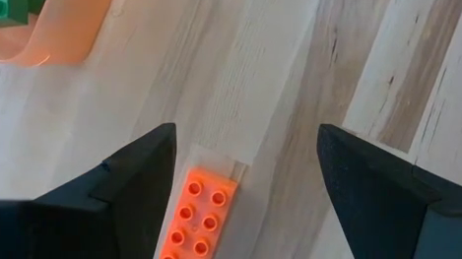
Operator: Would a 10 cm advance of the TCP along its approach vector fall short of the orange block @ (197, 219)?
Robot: No.
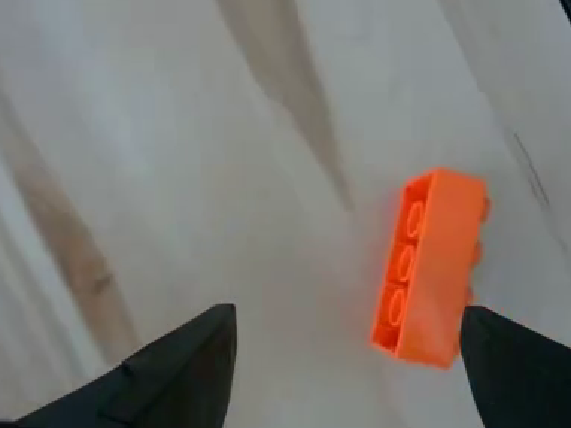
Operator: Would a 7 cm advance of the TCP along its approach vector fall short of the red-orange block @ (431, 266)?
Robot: No.
